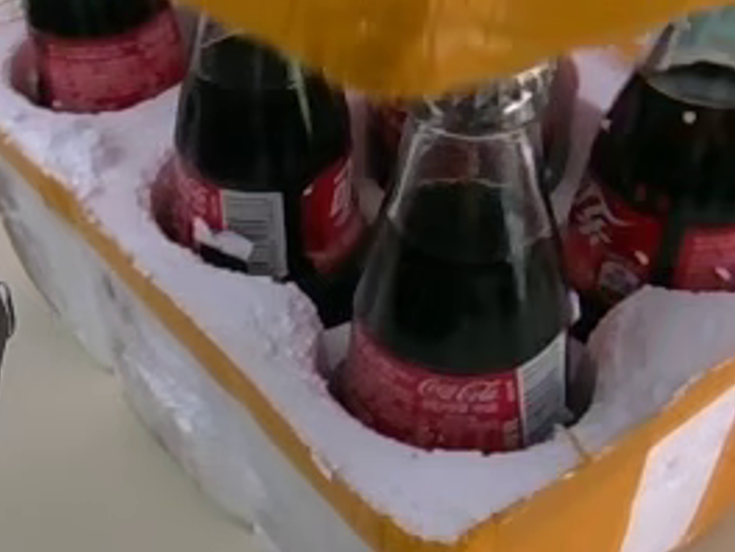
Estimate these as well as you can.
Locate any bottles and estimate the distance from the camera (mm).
466,299, 231 mm
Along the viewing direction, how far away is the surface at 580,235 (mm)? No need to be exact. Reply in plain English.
The depth of the surface at 580,235 is 299 mm.
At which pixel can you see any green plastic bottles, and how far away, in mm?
I'd need a view that shows the green plastic bottles, and this one doesn't.
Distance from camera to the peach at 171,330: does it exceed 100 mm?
There isn't a peach in this view.
